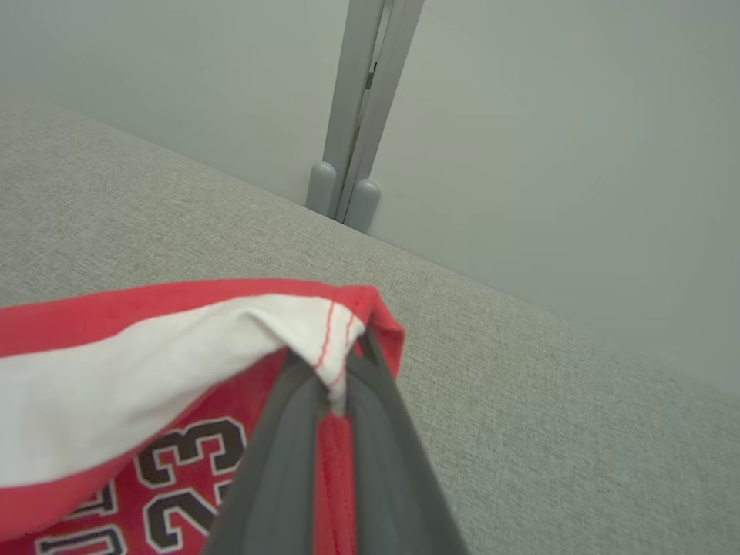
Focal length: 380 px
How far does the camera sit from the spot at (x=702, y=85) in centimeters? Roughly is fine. It's roughly 39 cm from the lens.
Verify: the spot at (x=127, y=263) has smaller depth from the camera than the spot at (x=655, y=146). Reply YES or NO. YES.
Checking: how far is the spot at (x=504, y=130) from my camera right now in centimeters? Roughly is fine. About 46 cm from the camera.
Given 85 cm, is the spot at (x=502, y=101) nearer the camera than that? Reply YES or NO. YES.
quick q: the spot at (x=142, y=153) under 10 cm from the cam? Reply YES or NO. NO.
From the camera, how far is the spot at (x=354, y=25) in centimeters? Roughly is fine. The depth is 43 cm.
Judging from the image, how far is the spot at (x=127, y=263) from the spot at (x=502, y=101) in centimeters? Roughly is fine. roughly 42 cm
